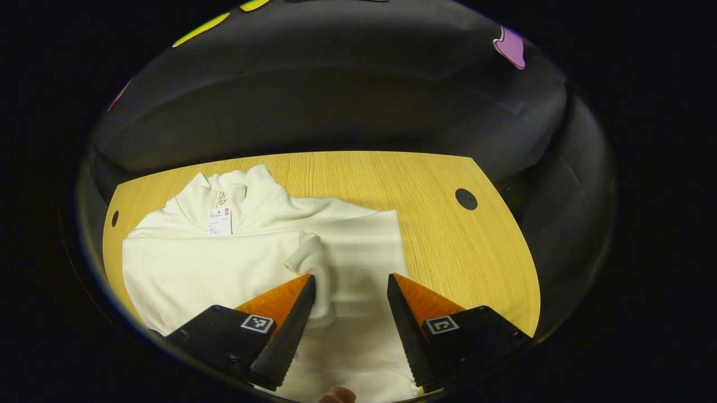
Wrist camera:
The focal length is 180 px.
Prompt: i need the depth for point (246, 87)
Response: 7.2 in

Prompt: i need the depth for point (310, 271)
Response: 5.9 in

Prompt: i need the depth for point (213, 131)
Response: 9.8 in

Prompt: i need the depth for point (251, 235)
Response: 8.2 in

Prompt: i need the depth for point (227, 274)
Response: 6.8 in

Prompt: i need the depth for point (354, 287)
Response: 7.4 in

